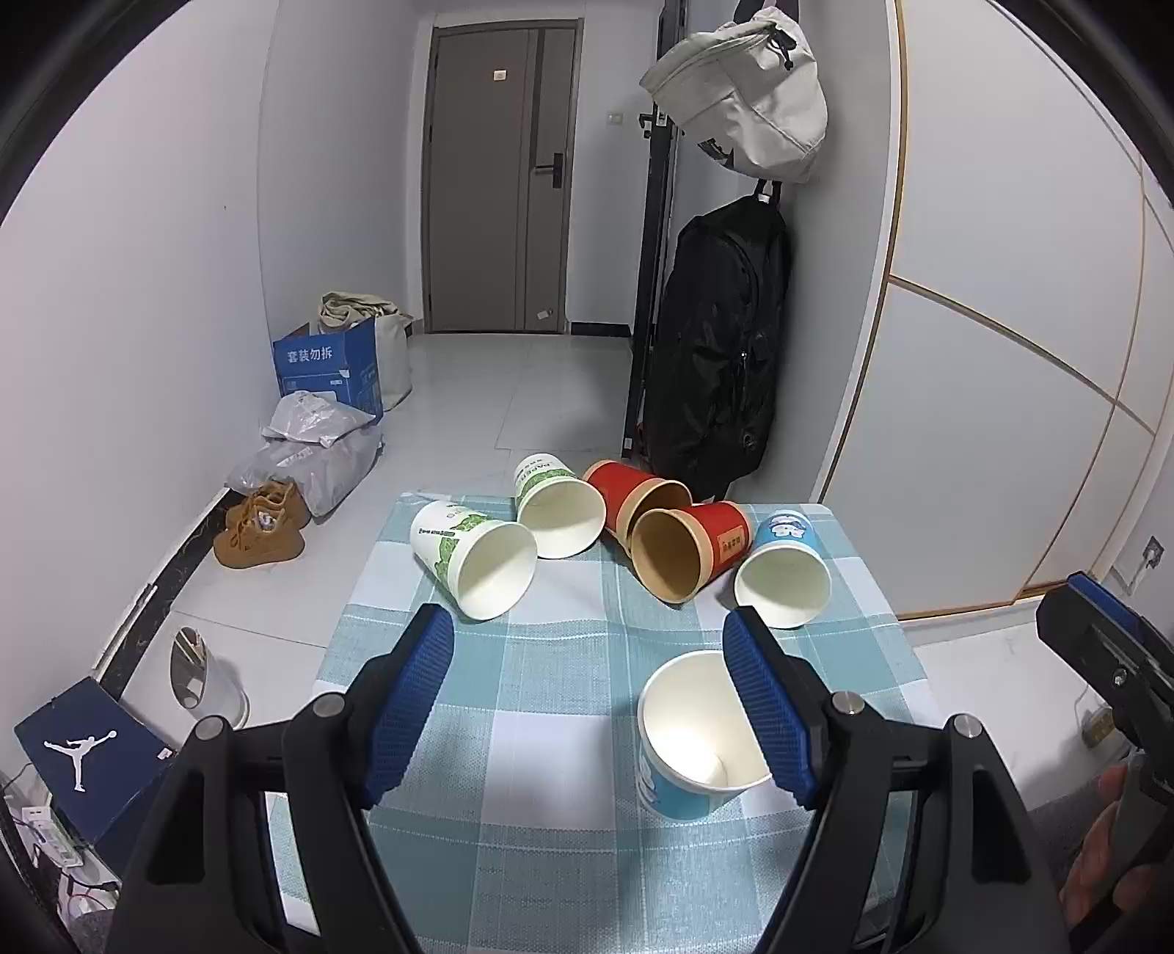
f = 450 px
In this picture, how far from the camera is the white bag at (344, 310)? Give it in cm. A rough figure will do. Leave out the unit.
134
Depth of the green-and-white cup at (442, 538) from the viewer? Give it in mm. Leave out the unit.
295
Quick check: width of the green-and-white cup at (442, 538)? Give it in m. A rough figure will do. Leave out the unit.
0.06
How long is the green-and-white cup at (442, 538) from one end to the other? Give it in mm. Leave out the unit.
92
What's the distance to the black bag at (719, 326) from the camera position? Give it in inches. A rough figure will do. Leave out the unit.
21
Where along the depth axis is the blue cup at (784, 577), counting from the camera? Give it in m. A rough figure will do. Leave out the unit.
0.31
